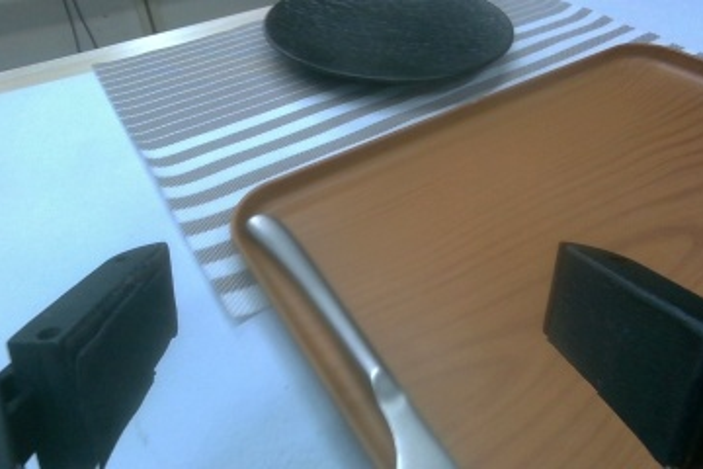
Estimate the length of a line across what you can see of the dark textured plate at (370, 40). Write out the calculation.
Physical size ≈ 19.2 cm
Opposite edges: (268, 41), (510, 41)
Apparent size = 510 − 268 = 242 px
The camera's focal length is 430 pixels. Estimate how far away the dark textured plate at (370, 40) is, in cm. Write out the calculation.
Distance = focal length × physical size / apparent size = 430 × 19.2 / 242 = 34.1 cm
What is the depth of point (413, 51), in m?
0.345
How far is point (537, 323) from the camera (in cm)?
18.7
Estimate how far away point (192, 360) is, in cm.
18.1
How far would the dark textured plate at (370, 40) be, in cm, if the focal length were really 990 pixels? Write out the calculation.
Distance = focal length × physical size / apparent size = 990 × 19.2 / 242 = 78.5 cm
